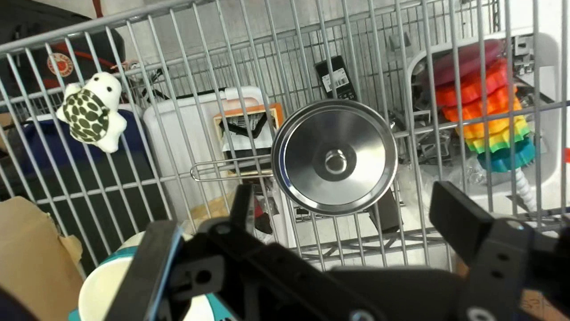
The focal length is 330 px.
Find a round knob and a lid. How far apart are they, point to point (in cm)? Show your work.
Round knob: at (335, 161), depth ≈ 28.1 cm
Lid: at (334, 133), depth ≈ 27.7 cm
Offset across the image ≈ 2.4 cm
Depth offset = 28.1 - 27.7 = 0.4 cm
Distance = √(offset across the image² + depth offset²) = √(2.4² + 0.4²) = 2.4 cm
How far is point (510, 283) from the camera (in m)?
0.081
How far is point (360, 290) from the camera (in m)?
0.085
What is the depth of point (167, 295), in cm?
8.4
